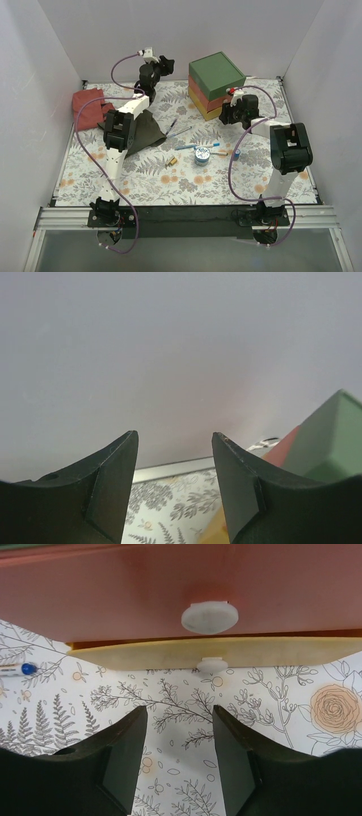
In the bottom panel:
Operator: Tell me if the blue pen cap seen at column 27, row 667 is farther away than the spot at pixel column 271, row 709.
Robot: Yes
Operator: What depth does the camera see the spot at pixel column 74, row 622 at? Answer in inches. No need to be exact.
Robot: 4 inches
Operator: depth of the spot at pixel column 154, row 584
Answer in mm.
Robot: 75 millimetres
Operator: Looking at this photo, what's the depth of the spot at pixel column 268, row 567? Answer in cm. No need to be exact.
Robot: 7 centimetres
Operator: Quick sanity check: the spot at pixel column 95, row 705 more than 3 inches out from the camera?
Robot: Yes
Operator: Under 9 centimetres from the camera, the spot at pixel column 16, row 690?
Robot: No
